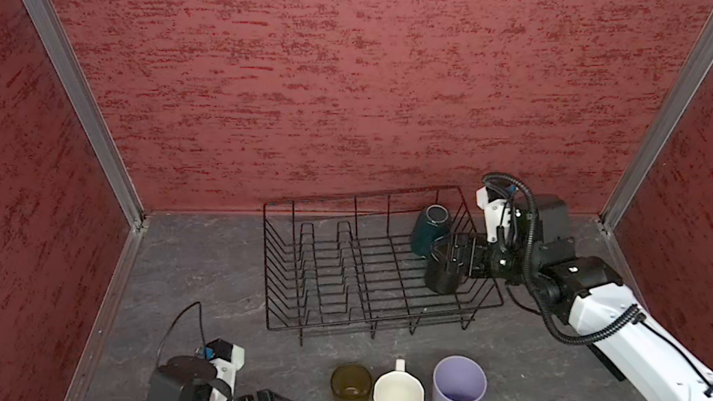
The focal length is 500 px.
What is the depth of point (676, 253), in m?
1.042
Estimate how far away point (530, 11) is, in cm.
88.7
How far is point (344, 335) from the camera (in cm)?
101.9
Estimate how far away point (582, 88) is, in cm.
100.6
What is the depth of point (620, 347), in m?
0.540
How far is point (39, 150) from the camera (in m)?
0.893
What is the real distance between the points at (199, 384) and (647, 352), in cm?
47.4
